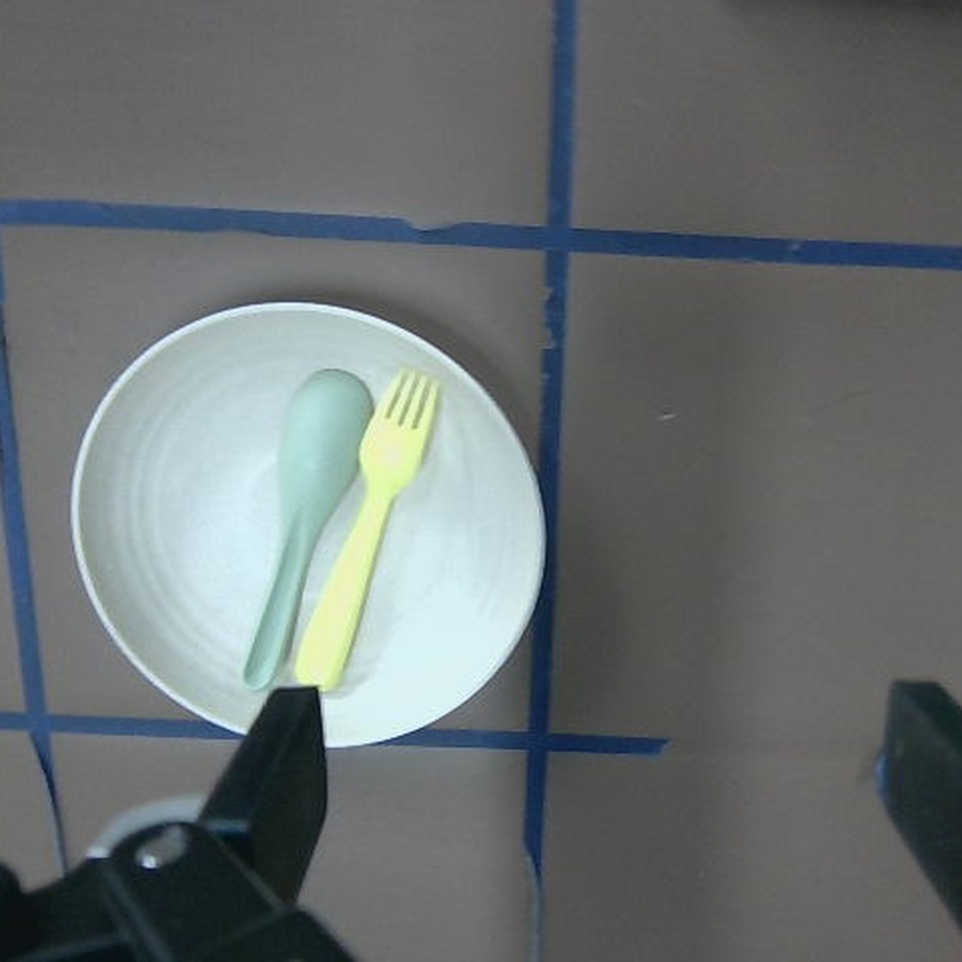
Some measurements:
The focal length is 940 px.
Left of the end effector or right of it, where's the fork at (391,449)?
left
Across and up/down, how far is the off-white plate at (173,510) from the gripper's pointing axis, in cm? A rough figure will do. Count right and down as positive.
[-18, 3]
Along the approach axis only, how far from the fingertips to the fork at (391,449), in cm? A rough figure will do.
25
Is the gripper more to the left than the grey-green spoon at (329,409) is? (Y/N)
N
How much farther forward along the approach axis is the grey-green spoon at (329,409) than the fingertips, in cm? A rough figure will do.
25
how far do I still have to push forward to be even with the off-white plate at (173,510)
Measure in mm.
258
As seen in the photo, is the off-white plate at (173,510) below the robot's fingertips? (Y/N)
N
